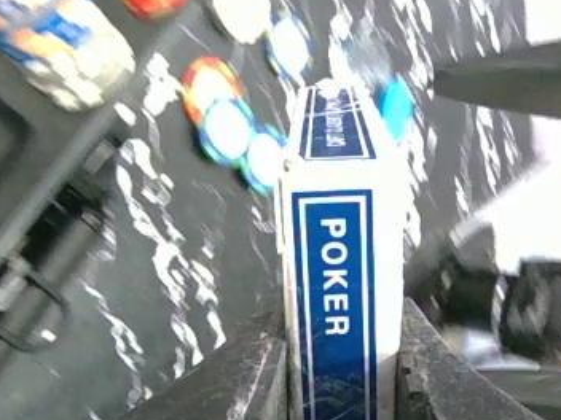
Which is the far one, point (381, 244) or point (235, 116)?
point (235, 116)
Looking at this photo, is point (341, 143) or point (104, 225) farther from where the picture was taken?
point (104, 225)
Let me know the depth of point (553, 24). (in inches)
29
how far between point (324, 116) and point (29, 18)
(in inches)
6
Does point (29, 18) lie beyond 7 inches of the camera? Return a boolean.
True
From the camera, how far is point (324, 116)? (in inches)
5
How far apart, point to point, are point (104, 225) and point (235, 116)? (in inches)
4
